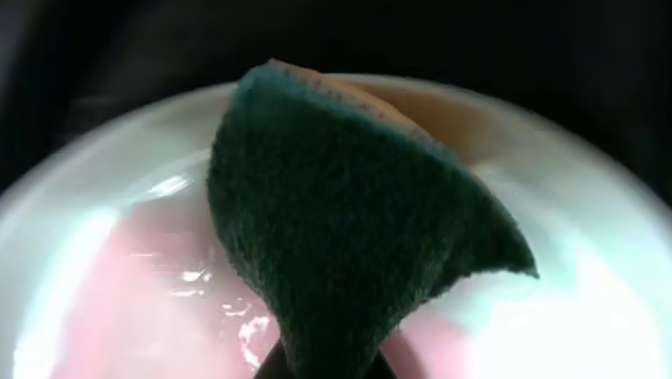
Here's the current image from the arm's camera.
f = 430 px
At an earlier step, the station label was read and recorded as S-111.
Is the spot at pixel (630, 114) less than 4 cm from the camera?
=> nope
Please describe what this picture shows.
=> The picture shows a close view of what appears to be a dark green and tan sponge in front of a round white dish with a pink area on it, against a dark background.
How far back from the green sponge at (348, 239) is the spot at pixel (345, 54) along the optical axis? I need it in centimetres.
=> about 3.0 cm
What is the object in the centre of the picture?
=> It appears to be a sponge with a dark green scouring surface.
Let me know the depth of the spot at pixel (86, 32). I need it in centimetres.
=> about 9.4 cm
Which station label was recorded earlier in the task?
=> Station label S-111.
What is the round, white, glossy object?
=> A plate or shallow dish.
